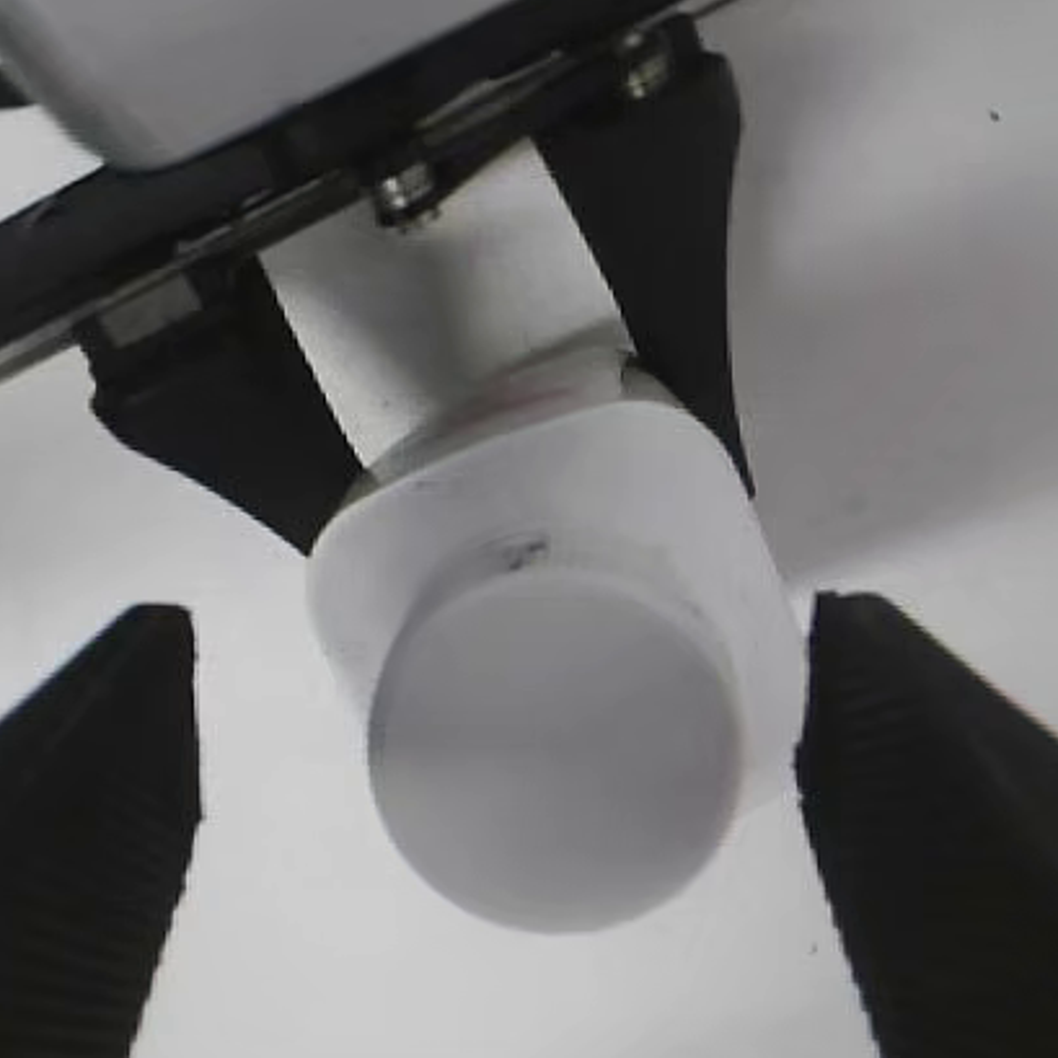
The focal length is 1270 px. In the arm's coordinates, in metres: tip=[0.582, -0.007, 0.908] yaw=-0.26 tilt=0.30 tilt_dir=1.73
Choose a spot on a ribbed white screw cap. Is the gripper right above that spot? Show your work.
Ribbed white screw cap: at (552, 748)
Where the gripper would land: (510, 672)
Error right in the picture ~ 0.004 m
Error up in the picture ~ -0.007 m
Picture right, in the arm's axes = (cos(yaw), sin(yaw)) = (cos(-0.26), sin(-0.26)) = (0.966, -0.257)
Picture up, in the arm's axes = (-sin(yaw), cos(yaw)) = (0.257, 0.966)
Move = error right * picture right + error up * picture up = 0.004 * (0.966, -0.257) + (-0.007) * (0.257, 0.966) = (0.002, -0.008) m
Goal = tip + move = (0.582, -0.007) + (0.002, -0.008) = (0.584, -0.015) m
Distance to move = sqrt(0.002**2 + (-0.008)**2) = 0.008 m
Lined up (within 0.02 m)? 0.008 < 0.02, so yes
